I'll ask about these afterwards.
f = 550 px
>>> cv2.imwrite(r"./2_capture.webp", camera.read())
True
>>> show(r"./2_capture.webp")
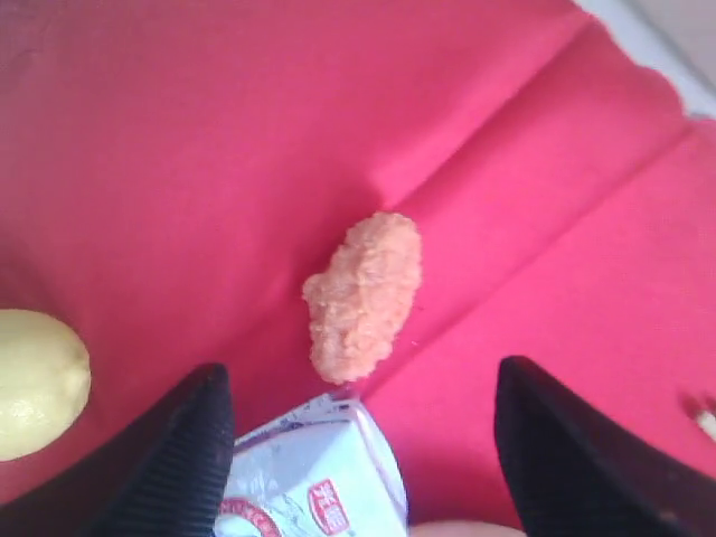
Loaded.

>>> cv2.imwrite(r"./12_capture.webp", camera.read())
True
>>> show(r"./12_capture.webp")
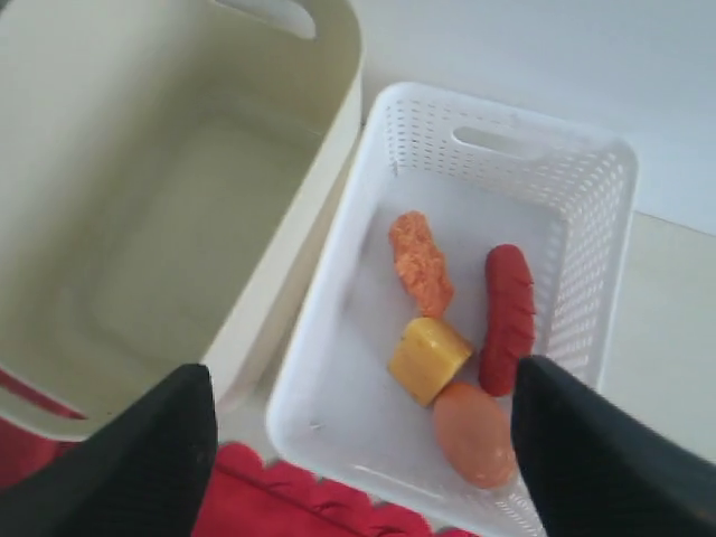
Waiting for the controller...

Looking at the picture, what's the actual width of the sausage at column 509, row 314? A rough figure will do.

My estimate is 0.03 m.

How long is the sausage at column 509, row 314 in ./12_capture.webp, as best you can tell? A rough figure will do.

I'd say 0.09 m.

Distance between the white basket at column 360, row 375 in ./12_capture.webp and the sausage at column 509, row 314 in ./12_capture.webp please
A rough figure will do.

Straight line: 0.10 m.

